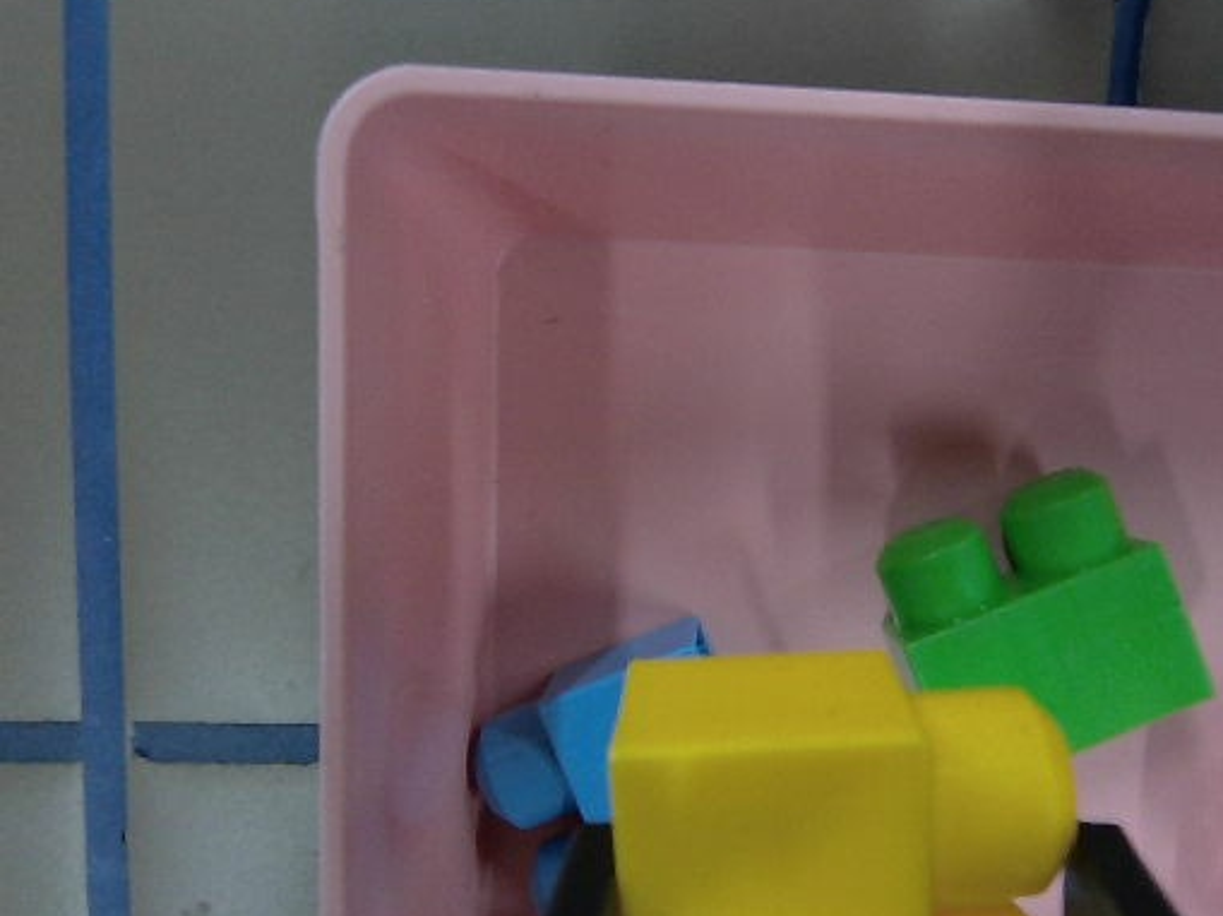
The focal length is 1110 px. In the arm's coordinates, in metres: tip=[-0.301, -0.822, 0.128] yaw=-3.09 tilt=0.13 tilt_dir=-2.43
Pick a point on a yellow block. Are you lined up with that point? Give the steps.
Yellow block: pixel (772, 775)
Where the gripper would land: (861, 868)
Gap right in the image ≈ -0.014 m
Gap up in the image ≈ 0.019 m
Image right, in the arm's axes = (cos(yaw), sin(yaw)) = (cos(-3.09), sin(-3.09)) = (-0.999, -0.052)
Image up, in the arm's axes = (-sin(yaw), cos(yaw)) = (0.052, -0.999)
Move = gap right · image right + gap up · image up = -0.014 · (-0.999, -0.052) + 0.019 · (0.052, -0.999) = (0.015, -0.018) m
Target = tip + move = (-0.301, -0.822) + (0.015, -0.018) = (-0.286, -0.840) m
Distance to move = √(0.015² + (-0.018)²) = 0.023 m
Lined up (within 0.02 m)? 0.023 ≥ 0.02, so no
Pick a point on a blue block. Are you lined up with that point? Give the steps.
Blue block: pixel (520, 777)
Where the gripper would land: (861, 868)
Gap right in the image ≈ -0.062 m
Gap up in the image ≈ -0.013 m (measured parallel to the ground, though from here the point appears above the landing spot)
Image right, in the arm's axes = (cos(yaw), sin(yaw)) = (cos(-3.09), sin(-3.09)) = (-0.999, -0.052)
Image up, in the arm's axes = (-sin(yaw), cos(yaw)) = (0.052, -0.999)
Move = gap right · image right + gap up · image up = -0.062 · (-0.999, -0.052) + (-0.013) · (0.052, -0.999) = (0.061, 0.016) m
Target = tip + move = (-0.301, -0.822) + (0.061, 0.016) = (-0.240, -0.806) m
Distance to move = √(0.061² + 0.016²) = 0.063 m
Lined up (within 0.02 m)? 0.063 ≥ 0.02, so no
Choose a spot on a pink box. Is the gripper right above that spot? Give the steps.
Pink box: pixel (669, 342)
Where the gripper would land: (861, 868)
Gap right in the image ≈ -0.026 m
Gap up in the image ≈ 0.085 m
Image right, in the arm's axes = (cos(yaw), sin(yaw)) = (cos(-3.09), sin(-3.09)) = (-0.999, -0.052)
Image up, in the arm's axes = (-sin(yaw), cos(yaw)) = (0.052, -0.999)
Move = gap right · image right + gap up · image up = -0.026 · (-0.999, -0.052) + 0.085 · (0.052, -0.999) = (0.030, -0.084) m
Target = tip + move = (-0.301, -0.822) + (0.030, -0.084) = (-0.271, -0.906) m
Distance to move = √(0.030² + (-0.084)²) = 0.089 m
Lined up (within 0.02 m)? 0.089 ≥ 0.02, so no
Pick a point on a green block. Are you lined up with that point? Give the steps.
Green block: pixel (1087, 626)
Where the gripper would land: (861, 868)
Gap right in the image ≈ 0.066 m
Gap up in the image ≈ 0.018 m
Image right, in the arm's axes = (cos(yaw), sin(yaw)) = (cos(-3.09), sin(-3.09)) = (-0.999, -0.052)
Image up, in the arm's axes = (-sin(yaw), cos(yaw)) = (0.052, -0.999)
Move = gap right · image right + gap up · image up = 0.066 · (-0.999, -0.052) + 0.018 · (0.052, -0.999) = (-0.065, -0.021) m
Target = tip + move = (-0.301, -0.822) + (-0.065, -0.021) = (-0.366, -0.843) m
Distance to move = √((-0.065)² + (-0.021)²) = 0.068 m
Lined up (within 0.02 m)? 0.068 ≥ 0.02, so no
